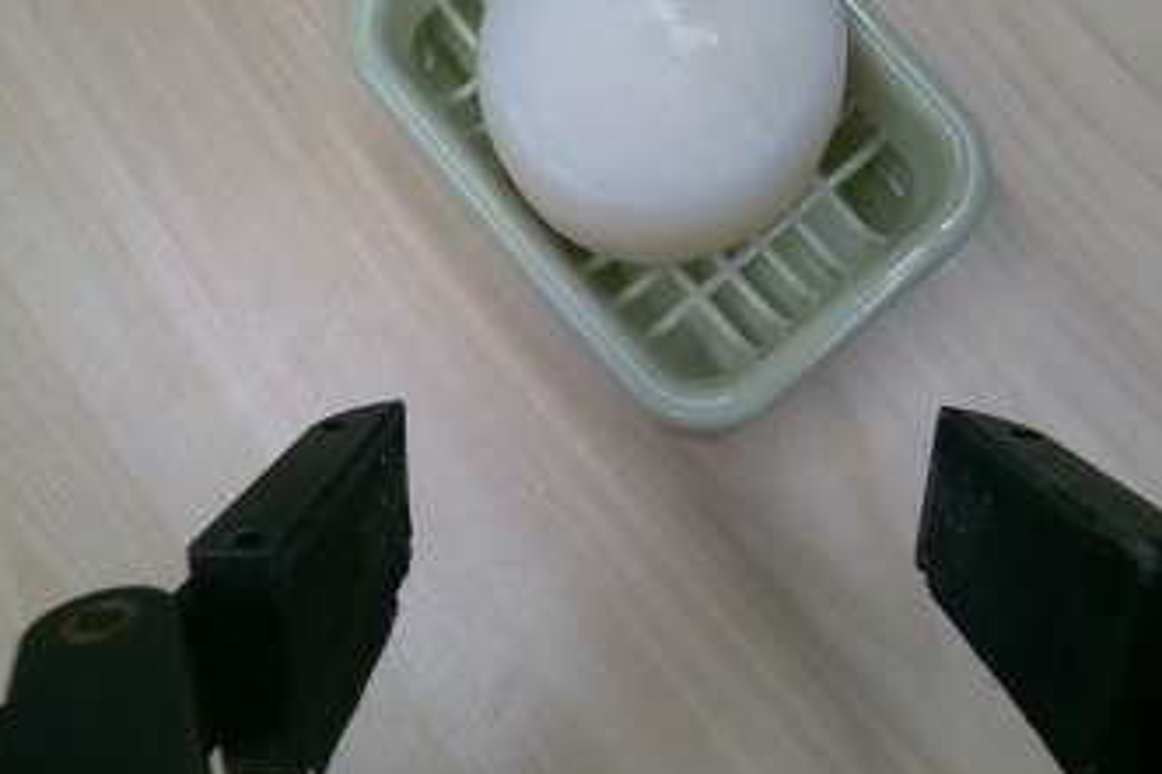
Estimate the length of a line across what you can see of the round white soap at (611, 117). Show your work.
Real size ~ 6.0 cm
Edge pixels: (484, 117), (834, 117)
Apparent size = 834 - 484 = 350 px
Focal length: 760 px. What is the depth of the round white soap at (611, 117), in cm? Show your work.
Distance = focal length * real size / apparent size = 760 * 6.0 / 350 = 13.0 cm
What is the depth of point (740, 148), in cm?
12.5
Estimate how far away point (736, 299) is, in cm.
16.6
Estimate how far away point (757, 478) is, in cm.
17.7
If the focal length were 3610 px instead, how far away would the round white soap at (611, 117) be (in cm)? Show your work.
Distance = focal length * real size / apparent size = 3610 * 6.0 / 350 = 61.9 cm
